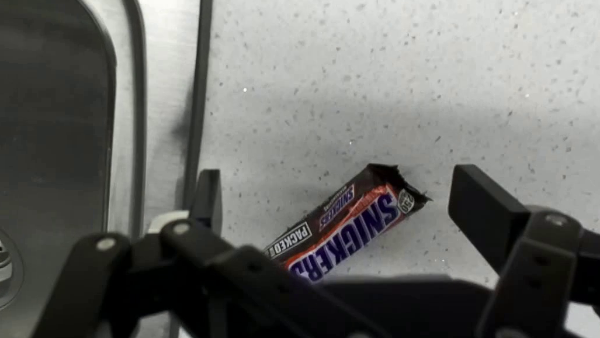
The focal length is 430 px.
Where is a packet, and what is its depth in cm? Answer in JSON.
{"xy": [345, 224], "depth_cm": 22.5}
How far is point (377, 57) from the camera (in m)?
0.22
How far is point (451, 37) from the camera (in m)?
0.22
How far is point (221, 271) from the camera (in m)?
0.09
